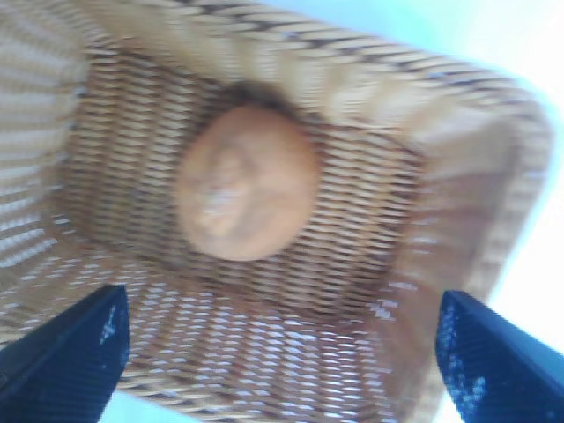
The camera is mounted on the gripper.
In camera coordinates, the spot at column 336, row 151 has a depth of 27.3 cm.
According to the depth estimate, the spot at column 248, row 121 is 24.7 cm from the camera.
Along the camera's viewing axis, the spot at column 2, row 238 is 26.6 cm out.
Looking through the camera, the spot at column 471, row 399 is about 10.4 cm away.
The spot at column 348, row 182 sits 27.6 cm from the camera.
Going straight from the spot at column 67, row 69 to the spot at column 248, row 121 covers 11.3 cm.
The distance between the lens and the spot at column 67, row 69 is 26.6 cm.
